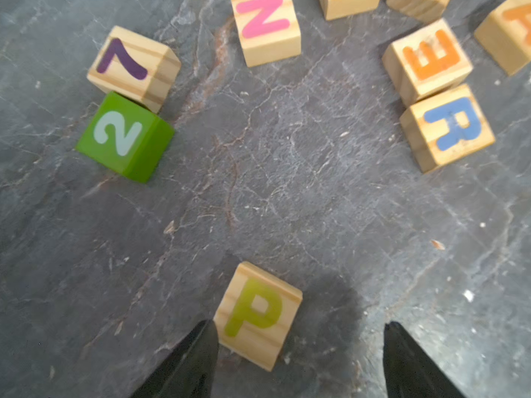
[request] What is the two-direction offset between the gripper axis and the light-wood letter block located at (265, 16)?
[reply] 0.02 m left, then 0.11 m up
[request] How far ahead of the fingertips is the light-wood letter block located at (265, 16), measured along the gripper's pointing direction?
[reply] 0.08 m
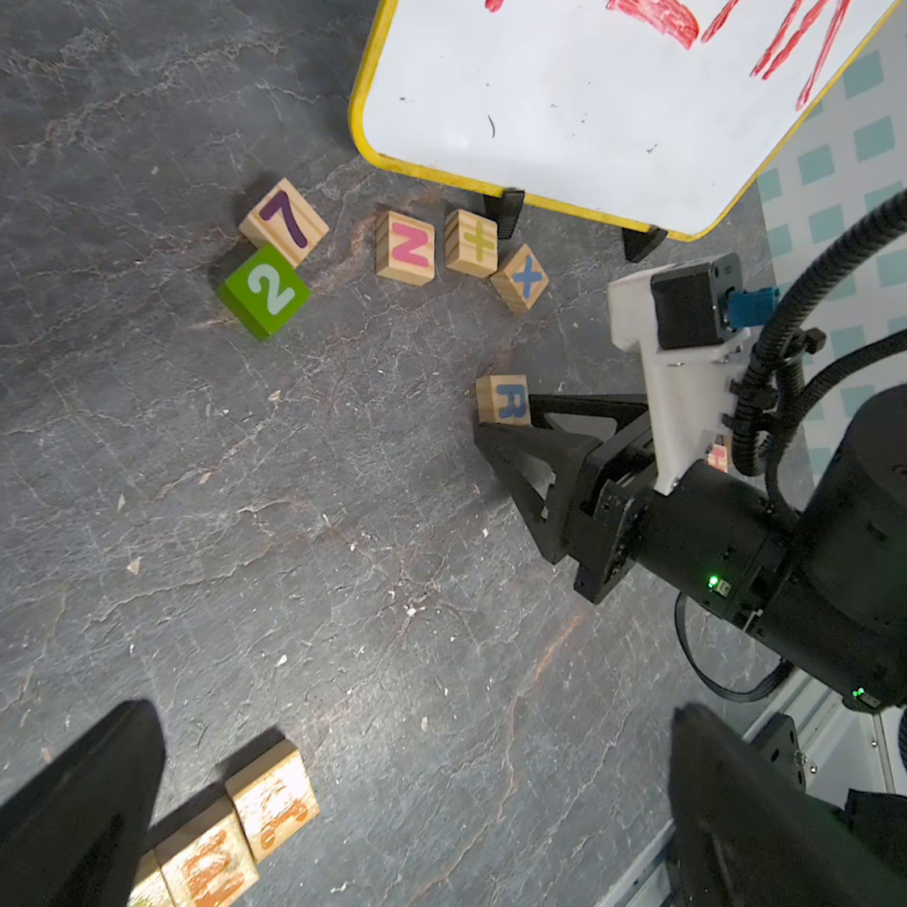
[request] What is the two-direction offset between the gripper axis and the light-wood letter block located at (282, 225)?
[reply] 0.06 m left, then 0.05 m up
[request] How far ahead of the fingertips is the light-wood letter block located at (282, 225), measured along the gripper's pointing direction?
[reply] 0.20 m
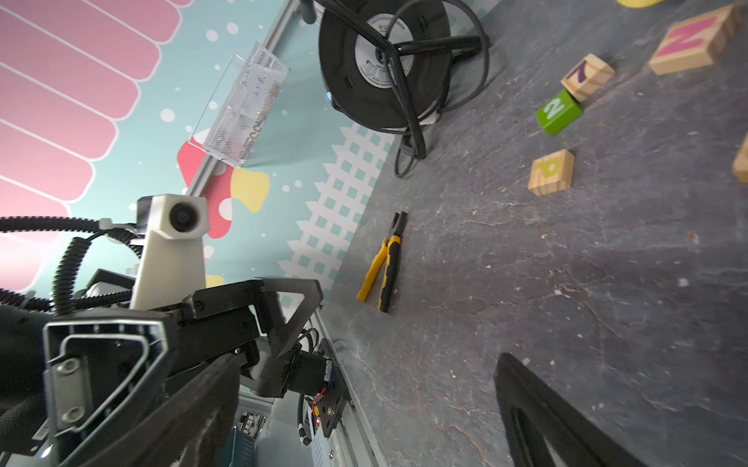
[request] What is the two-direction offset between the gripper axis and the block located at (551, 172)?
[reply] 0.16 m right, then 0.02 m up
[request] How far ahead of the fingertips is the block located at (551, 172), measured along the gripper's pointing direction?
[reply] 0.16 m
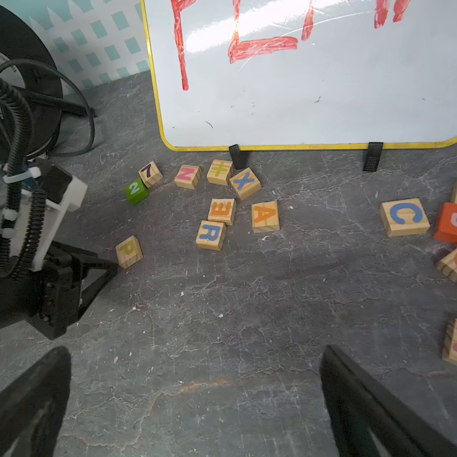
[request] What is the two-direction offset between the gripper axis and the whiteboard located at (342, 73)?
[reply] 0.15 m right, then 0.10 m up
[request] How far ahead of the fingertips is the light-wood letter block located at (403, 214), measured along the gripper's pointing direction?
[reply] 0.16 m
